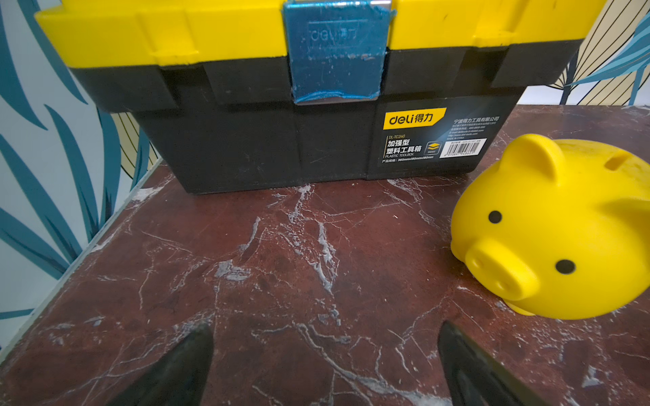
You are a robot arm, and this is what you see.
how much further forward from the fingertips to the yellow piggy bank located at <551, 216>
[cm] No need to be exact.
4 centimetres from the fingertips.
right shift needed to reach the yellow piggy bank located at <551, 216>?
Yep.
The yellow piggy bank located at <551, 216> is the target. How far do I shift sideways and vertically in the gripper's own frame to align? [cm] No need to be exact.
Move the gripper 12 centimetres right and 3 centimetres up.
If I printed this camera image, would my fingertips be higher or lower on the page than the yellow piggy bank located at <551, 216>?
In the camera image, the fingertips appear lower than the yellow piggy bank located at <551, 216>.
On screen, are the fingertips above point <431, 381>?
Yep.
